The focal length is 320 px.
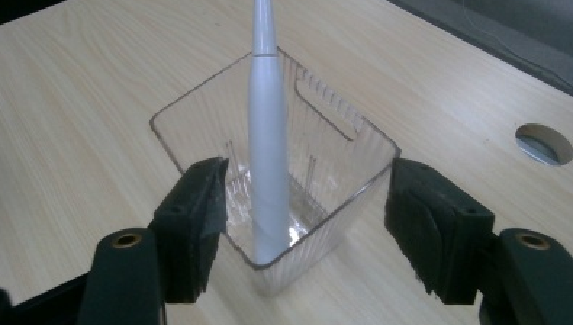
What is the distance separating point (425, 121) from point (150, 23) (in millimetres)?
350

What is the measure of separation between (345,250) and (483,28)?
154.7 centimetres

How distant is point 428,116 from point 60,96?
0.385 metres

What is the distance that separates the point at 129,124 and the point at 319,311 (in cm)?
24.4

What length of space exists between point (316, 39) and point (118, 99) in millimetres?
236

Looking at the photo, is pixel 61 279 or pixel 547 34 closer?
pixel 61 279

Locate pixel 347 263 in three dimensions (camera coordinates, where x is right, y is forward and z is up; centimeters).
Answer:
(4.6, 24.1, -7.6)

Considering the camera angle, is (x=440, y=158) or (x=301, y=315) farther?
(x=440, y=158)

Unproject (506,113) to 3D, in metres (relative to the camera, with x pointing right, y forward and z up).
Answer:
(0.224, 0.324, 0.050)

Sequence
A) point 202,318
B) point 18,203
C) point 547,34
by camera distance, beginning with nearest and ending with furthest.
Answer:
1. point 202,318
2. point 18,203
3. point 547,34

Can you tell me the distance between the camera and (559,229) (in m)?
0.259

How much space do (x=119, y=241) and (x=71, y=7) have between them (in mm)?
485

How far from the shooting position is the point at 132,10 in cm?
40.9

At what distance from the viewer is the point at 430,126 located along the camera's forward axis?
313 millimetres

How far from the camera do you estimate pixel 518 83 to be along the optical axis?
0.348m

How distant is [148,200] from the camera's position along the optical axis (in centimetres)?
26.4

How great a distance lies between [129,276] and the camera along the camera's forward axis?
0.184ft

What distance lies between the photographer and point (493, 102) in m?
0.331

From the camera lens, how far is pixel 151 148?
0.292 meters

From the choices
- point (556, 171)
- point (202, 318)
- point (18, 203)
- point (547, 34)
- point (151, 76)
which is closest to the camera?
point (202, 318)

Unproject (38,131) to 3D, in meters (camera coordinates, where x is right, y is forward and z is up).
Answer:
(-0.244, 0.301, 0.031)

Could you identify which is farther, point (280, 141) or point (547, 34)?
point (547, 34)

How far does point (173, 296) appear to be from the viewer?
0.072 metres
